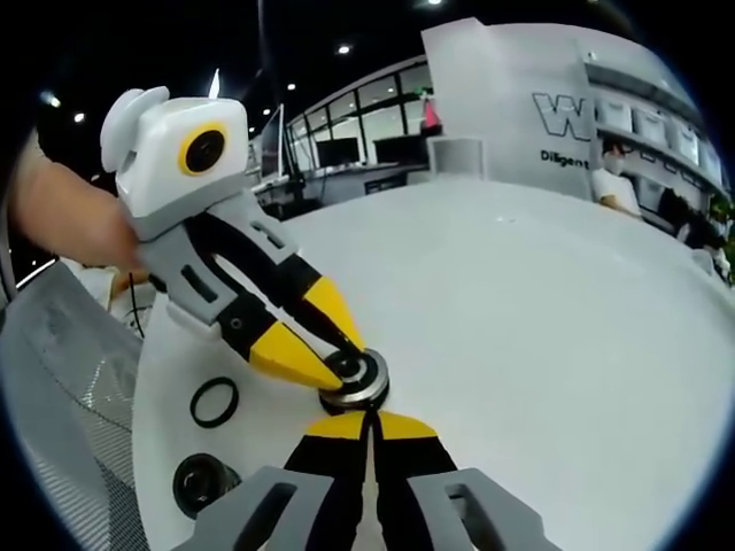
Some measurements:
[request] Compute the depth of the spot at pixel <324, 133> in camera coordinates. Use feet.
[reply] The spot at pixel <324, 133> sits about 12.3 feet away.
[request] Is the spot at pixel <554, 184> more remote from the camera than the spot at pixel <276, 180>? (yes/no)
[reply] Yes.
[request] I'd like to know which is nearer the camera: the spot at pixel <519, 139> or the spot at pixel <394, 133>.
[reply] The spot at pixel <519, 139> is the nearer one.
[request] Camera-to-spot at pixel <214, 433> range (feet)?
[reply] Estimated at 0.4 feet.
